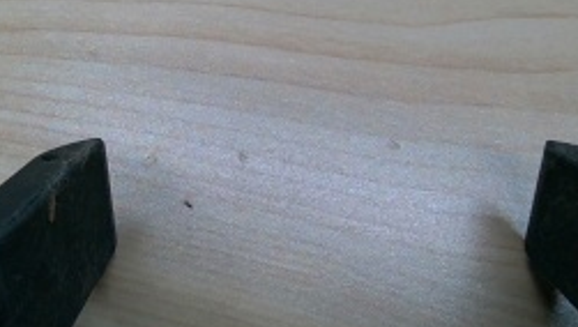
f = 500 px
The distance between the camera and the spot at (x=431, y=176) comes out to 10.8 cm.
The actual distance between the spot at (x=523, y=24) and the spot at (x=473, y=259) is close to 6.4 cm.
The distance between the lens and the spot at (x=201, y=95) is 11.6 cm.
